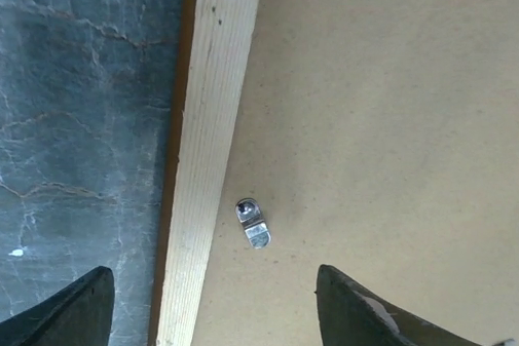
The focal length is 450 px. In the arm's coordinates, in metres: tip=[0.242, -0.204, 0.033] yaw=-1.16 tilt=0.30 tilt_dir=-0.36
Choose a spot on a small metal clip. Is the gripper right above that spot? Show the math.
Small metal clip: pixel (249, 215)
Where the gripper would land: (209, 265)
Offset right in the picture ≈ 0.016 m
Offset up in the picture ≈ 0.012 m
Picture right, in the arm's axes = (cos(yaw), sin(yaw)) = (cos(-1.16), sin(-1.16)) = (0.399, -0.917)
Picture up, in the arm's axes = (-sin(yaw), cos(yaw)) = (0.917, 0.399)
Move = offset right * picture right + offset up * picture up = 0.016 * (0.399, -0.917) + 0.012 * (0.917, 0.399) = (0.017, -0.010) m
Goal = tip + move = (0.242, -0.204) + (0.017, -0.010) = (0.259, -0.214) m
Distance to move = sqrt(0.017^2 + (-0.010)^2) = 0.01972 m
Lined up (within 0.02 m)? 0.01972 < 0.02, so yes
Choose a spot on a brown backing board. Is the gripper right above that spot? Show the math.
Brown backing board: pixel (440, 149)
Where the gripper would land: (209, 265)
Offset right in the picture ≈ 0.087 m
Offset up in the picture ≈ 0.029 m
Picture right, in the arm's axes = (cos(yaw), sin(yaw)) = (cos(-1.16), sin(-1.16)) = (0.399, -0.917)
Picture up, in the arm's axes = (-sin(yaw), cos(yaw)) = (0.917, 0.399)
Move = offset right * picture right + offset up * picture up = 0.087 * (0.399, -0.917) + 0.029 * (0.917, 0.399) = (0.061, -0.068) m
Goal = tip + move = (0.242, -0.204) + (0.061, -0.068) = (0.303, -0.272) m
Distance to move = sqrt(0.061^2 + (-0.068)^2) = 0.091 m
Lined up (within 0.02 m)? 0.091 >= 0.02, so no
